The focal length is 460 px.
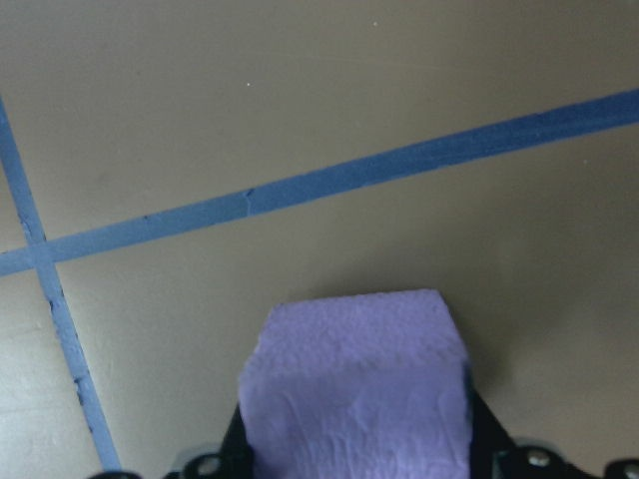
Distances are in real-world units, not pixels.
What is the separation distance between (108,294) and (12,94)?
0.090 metres

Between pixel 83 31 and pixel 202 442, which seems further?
pixel 202 442

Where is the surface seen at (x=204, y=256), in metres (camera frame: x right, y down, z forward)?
(-0.047, 0.007, 0.182)

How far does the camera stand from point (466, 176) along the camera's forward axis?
156 mm

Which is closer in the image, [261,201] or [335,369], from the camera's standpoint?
[335,369]

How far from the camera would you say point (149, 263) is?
188mm

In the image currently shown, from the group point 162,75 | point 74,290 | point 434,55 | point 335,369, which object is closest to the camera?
point 335,369

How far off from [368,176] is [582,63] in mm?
75

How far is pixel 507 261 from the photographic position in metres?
0.158

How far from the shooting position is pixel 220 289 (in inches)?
7.22

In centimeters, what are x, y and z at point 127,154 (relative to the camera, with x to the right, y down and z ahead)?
(-7.7, -3.3, 18.0)

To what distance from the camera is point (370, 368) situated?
120 millimetres

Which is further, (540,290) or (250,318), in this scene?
(250,318)

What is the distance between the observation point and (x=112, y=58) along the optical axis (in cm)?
17.4

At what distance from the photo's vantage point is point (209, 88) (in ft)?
0.551

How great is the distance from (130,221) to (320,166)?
8.1cm

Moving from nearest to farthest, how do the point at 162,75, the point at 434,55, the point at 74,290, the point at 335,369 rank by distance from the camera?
the point at 335,369 < the point at 434,55 < the point at 162,75 < the point at 74,290

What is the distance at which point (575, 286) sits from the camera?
0.155 meters

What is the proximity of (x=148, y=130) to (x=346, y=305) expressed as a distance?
10.1 centimetres

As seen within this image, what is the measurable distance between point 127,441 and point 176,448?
0.024 meters

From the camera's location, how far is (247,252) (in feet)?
0.583

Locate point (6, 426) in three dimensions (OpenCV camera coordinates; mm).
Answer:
(-154, 91, 222)

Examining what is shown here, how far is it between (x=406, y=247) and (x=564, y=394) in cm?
7.6
